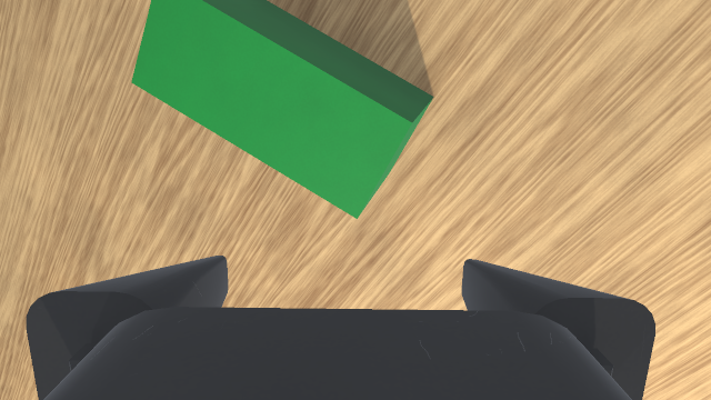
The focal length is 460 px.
### How much reach is still needed along the approach axis to get level with the block? Round it.
6 cm more.

### If I wanted my jaws lined up with the point at (560, 189), how far would I slide sideways? Round it.
Around 10 cm to the right.

### Left or right: which way must the jaws travel to line up with the block?
From what I can see, left.

### Horizontal alignment with the point at (476, 18) requires moving which way, left or right?
The answer is right.

### Relative to the gripper, how far over to the left or right is the point at (129, 262)? Round it.
Close to 15 cm to the left.

